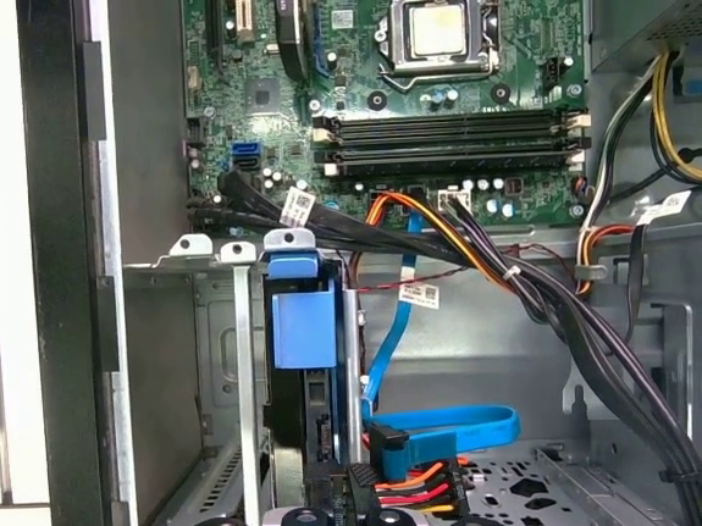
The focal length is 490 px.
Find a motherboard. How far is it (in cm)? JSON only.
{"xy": [342, 100], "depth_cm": 30.1}
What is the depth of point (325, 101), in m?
0.301
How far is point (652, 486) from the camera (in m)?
0.245
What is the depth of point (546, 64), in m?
0.286
